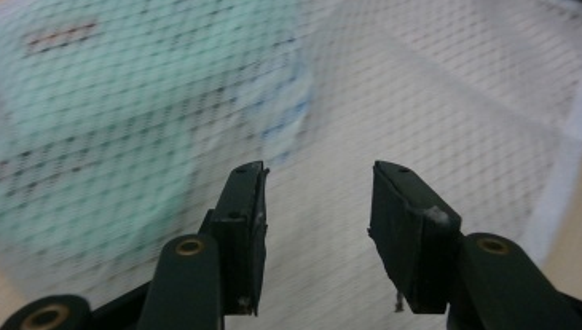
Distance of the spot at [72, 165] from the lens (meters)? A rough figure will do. 0.15 meters.
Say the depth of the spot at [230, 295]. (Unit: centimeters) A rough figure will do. 7 centimeters.
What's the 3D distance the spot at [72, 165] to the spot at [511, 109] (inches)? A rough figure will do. 9 inches.
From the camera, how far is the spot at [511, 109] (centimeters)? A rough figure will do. 19 centimeters.
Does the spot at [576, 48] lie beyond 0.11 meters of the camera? Yes.
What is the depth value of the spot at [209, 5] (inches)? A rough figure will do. 7 inches.
